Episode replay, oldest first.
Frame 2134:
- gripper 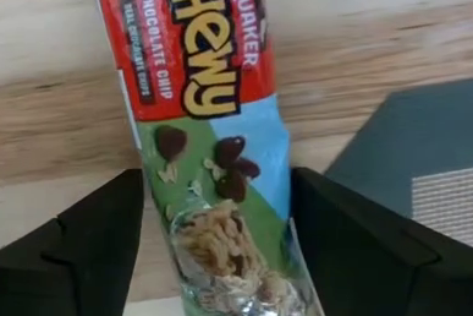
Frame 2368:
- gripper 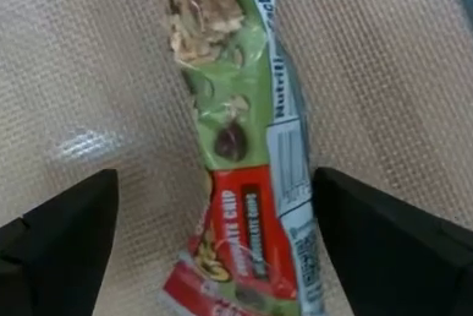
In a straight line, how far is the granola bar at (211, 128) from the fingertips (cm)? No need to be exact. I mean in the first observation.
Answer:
3 centimeters
